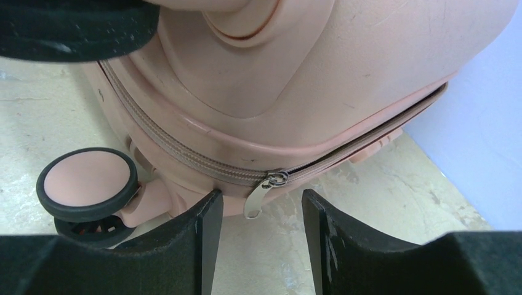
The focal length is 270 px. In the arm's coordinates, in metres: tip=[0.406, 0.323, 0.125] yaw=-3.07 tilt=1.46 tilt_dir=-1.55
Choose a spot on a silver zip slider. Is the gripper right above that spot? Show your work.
Silver zip slider: pixel (276, 179)
Spot straight below the gripper: (262, 198)
Offset right in the image ≈ 0.001 m
Offset up in the image ≈ 0.005 m
Image right, in the arm's axes = (cos(yaw), sin(yaw)) = (cos(-3.07), sin(-3.07)) = (-0.997, -0.072)
Image up, in the arm's axes = (-sin(yaw), cos(yaw)) = (0.072, -0.997)
Move = offset right × image right + offset up × image up = 0.001 × (-0.997, -0.072) + 0.005 × (0.072, -0.997) = (-0.001, -0.005) m
Target = tip + move = (0.406, 0.323) + (-0.001, -0.005) = (0.405, 0.318) m
Distance to move = √((-0.001)² + (-0.005)²) = 0.005 m
Lined up (within 0.02 m)? 0.005 < 0.02, so yes
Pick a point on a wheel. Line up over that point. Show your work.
Wheel: pixel (87, 185)
Spot straight below the gripper: (262, 198)
Offset right in the image ≈ -0.094 m
Offset up in the image ≈ 0.013 m
Image right, in the arm's axes = (cos(yaw), sin(yaw)) = (cos(-3.07), sin(-3.07)) = (-0.997, -0.072)
Image up, in the arm's axes = (-sin(yaw), cos(yaw)) = (0.072, -0.997)
Move = offset right × image right + offset up × image up = -0.094 × (-0.997, -0.072) + 0.013 × (0.072, -0.997) = (0.095, -0.006) m
Target = tip + move = (0.406, 0.323) + (0.095, -0.006) = (0.501, 0.317) m
Distance to move = √(0.095² + (-0.006)²) = 0.095 m
Already lined up (within 0.02 m)? 0.095 ≥ 0.02, so no
